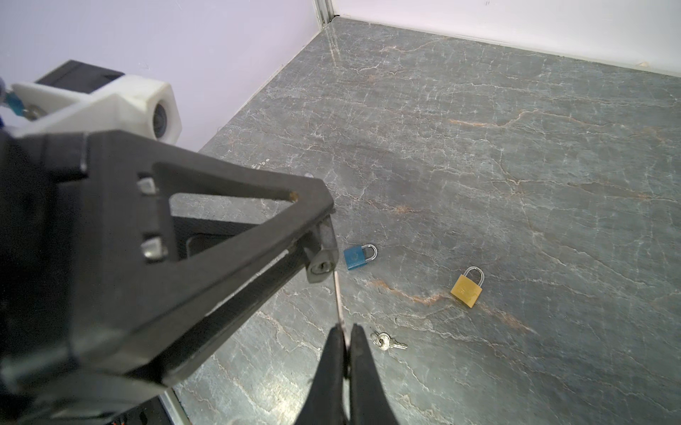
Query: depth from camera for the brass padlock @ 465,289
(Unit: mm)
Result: It's about 261 mm away.
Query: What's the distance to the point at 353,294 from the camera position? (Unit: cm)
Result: That's 29.7 cm.
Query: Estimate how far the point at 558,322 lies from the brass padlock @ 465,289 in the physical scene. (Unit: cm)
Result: I'd say 8.9 cm.
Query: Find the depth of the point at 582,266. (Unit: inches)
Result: Approximately 10.1 in.
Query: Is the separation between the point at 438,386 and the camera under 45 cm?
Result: Yes
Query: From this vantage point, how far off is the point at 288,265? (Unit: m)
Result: The point at 288,265 sits about 0.108 m away.
